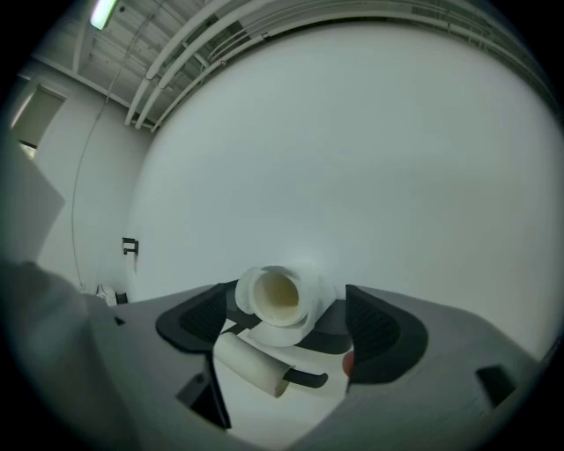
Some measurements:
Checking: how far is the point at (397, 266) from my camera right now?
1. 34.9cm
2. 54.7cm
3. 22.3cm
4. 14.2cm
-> 4.
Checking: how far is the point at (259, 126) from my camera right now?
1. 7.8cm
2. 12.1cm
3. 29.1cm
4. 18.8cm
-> 3.
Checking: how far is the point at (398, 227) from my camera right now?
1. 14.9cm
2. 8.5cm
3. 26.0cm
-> 1.
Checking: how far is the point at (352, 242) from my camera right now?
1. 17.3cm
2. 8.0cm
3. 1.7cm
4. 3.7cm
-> 1.
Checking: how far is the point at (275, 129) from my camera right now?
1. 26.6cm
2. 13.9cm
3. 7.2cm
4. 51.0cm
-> 1.
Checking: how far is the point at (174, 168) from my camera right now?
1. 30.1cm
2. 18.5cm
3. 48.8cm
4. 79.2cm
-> 3.
